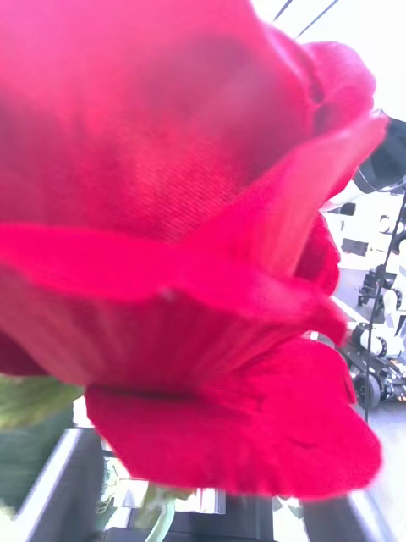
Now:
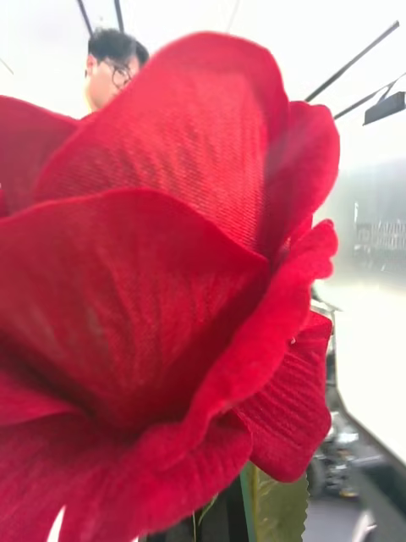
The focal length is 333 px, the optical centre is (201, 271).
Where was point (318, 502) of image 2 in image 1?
[378, 411]
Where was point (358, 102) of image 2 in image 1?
out of view
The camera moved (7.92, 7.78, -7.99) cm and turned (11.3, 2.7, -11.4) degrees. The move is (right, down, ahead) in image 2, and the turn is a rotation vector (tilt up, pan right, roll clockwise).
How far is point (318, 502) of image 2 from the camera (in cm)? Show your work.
In image 1: (378, 411)
Lens distortion: too large to triangulate
Depth by eye ≈ 185.5 cm
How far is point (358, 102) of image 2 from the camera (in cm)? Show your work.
In image 1: out of view, so can't triangulate
Depth by eye ≈ 278.8 cm
